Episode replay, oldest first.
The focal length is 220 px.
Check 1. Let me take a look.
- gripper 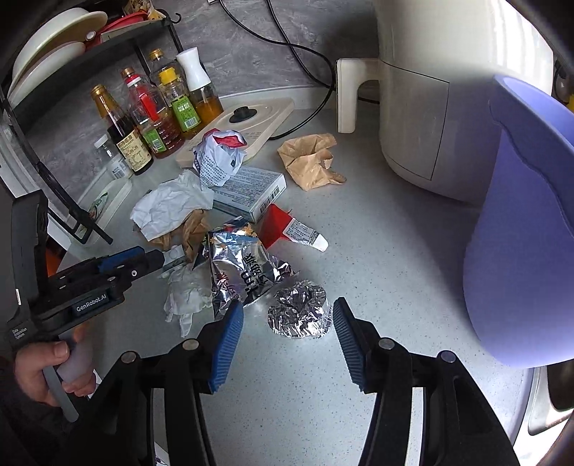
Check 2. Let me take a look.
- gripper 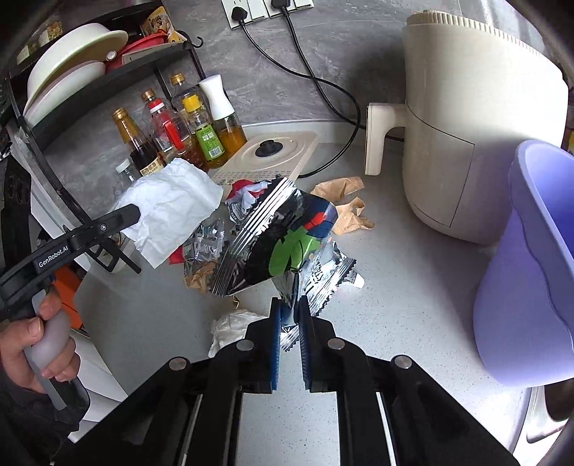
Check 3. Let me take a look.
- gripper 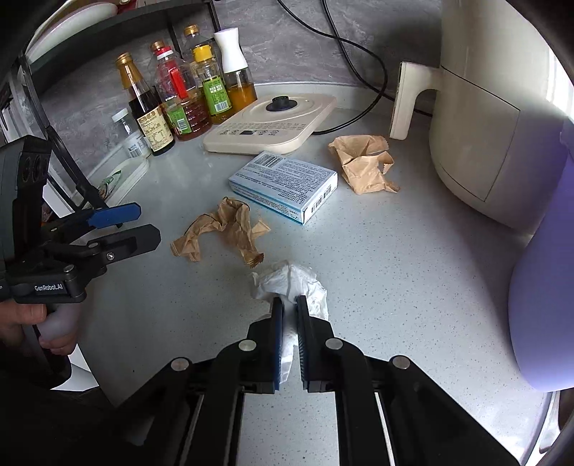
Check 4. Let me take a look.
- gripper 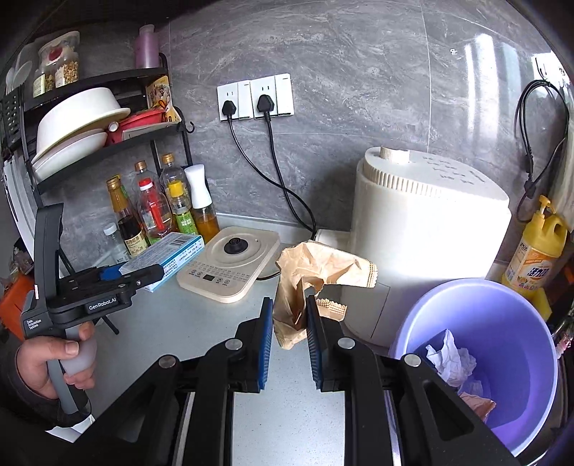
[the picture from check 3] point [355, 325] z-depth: 15 cm
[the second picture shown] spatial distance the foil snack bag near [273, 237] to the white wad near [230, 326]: 14 cm
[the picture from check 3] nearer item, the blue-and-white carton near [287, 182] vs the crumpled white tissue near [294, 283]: the crumpled white tissue
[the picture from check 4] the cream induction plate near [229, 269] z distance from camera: 44 cm
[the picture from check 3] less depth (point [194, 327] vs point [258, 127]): point [194, 327]
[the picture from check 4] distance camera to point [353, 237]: 27 cm
